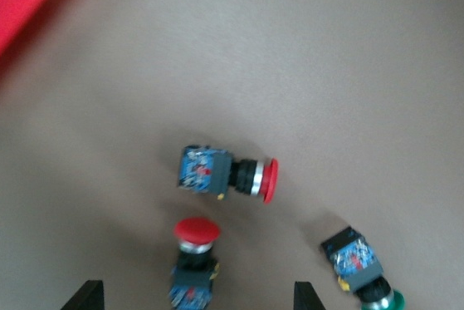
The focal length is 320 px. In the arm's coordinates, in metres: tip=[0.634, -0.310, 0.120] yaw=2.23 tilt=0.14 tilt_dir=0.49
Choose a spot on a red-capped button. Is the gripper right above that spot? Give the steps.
Red-capped button: pixel (196, 229)
Where the gripper would land: (211, 203)
Error right in the picture ≈ -0.012 m
Error up in the picture ≈ -0.016 m
Picture right, in the arm's axes = (cos(yaw), sin(yaw)) = (cos(2.23), sin(2.23)) = (-0.612, 0.790)
Picture up, in the arm's axes = (-sin(yaw), cos(yaw)) = (-0.790, -0.612)
Move = error right × picture right + error up × picture up = -0.012 × (-0.612, 0.790) + (-0.016) × (-0.790, -0.612) = (0.020, 0.000) m
New position = tip + move = (0.634, -0.310) + (0.020, 0.000) = (0.654, -0.310) m
Distance to move = √(0.020² + 0.000²) = 0.02000 m
Lined up (within 0.02 m)? 0.02000 ≥ 0.02, so no
